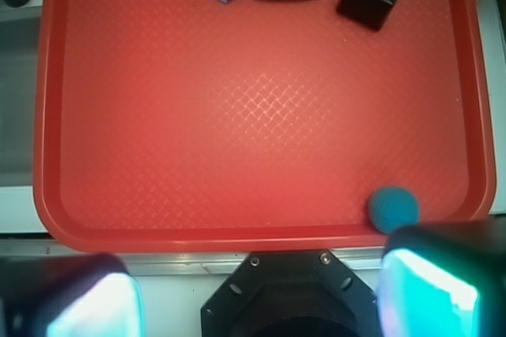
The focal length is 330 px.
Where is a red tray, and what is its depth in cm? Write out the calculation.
Location: (261, 224)
Opposite edges: (37, 93), (485, 82)
Span in pixels = sqrt((485 - 37)^2 + (93 - 82)^2) = 448 px
Actual span: about 40.8 cm
Distance = focal length * actual span / span in pixels = 330 * 40.8 / 448 = 30.1 cm
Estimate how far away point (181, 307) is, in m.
0.285
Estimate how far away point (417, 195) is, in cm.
29.4
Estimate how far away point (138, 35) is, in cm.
29.9
